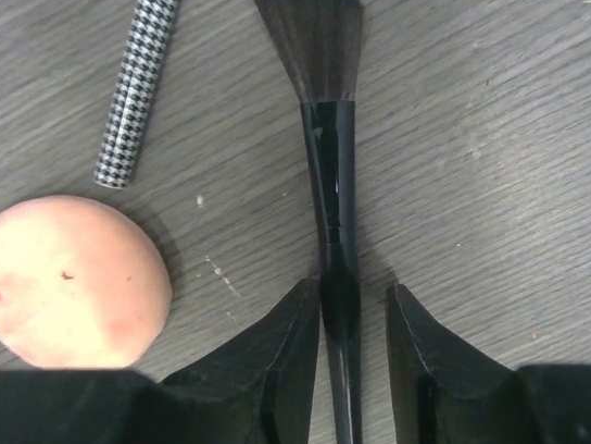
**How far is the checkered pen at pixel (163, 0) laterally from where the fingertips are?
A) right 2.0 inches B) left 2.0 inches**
B)

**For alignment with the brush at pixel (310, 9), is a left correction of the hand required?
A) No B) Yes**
B)

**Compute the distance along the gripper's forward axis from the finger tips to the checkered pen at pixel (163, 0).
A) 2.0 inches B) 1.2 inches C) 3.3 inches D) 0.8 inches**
A)

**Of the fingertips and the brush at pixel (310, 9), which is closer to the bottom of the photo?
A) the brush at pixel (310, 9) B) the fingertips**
B)

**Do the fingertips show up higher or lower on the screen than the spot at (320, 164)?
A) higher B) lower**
B)

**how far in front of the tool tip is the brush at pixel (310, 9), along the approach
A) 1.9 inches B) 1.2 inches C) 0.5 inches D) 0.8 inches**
A)

